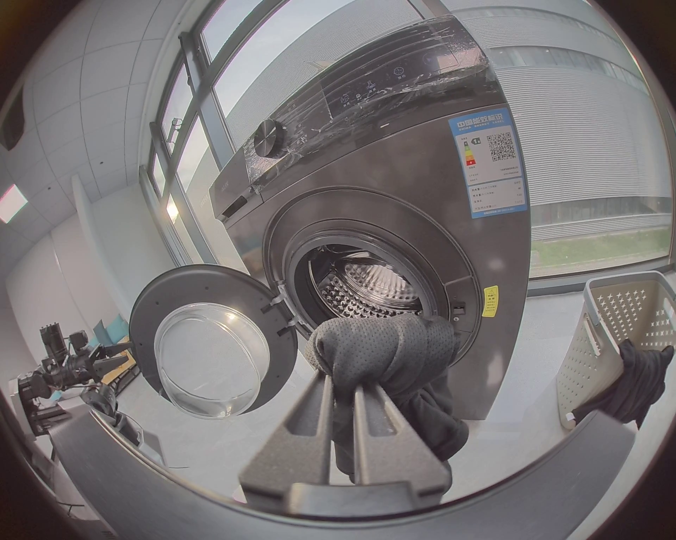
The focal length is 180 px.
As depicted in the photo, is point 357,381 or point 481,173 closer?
point 357,381

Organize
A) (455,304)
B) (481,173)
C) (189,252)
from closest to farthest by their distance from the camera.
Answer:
(481,173) → (455,304) → (189,252)

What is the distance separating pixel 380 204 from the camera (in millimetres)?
227

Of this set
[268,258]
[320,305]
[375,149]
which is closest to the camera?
[375,149]

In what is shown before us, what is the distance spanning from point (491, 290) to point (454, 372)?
0.698 feet

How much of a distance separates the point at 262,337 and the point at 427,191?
46.4 centimetres

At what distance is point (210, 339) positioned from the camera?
36.1 cm

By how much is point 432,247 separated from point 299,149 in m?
0.23

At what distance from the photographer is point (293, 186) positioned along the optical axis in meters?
0.27

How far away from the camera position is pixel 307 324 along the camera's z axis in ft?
1.61

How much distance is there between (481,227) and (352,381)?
0.696 ft

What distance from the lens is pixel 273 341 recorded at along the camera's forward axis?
44.5cm

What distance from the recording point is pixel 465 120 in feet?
0.42

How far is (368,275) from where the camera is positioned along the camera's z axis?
680 mm

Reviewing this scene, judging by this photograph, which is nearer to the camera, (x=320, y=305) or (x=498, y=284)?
(x=498, y=284)

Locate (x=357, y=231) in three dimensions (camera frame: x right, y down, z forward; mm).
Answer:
(28, -57, 270)

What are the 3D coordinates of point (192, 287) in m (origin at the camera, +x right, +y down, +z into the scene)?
(-0.329, 0.039, 0.343)

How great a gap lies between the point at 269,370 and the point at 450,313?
0.46 metres

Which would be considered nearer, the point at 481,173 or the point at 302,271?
the point at 481,173

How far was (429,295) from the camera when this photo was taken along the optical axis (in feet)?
0.85

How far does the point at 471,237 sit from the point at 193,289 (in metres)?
0.52

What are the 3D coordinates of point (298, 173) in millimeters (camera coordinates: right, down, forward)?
(-60, -145, 250)

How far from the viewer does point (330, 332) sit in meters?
0.07
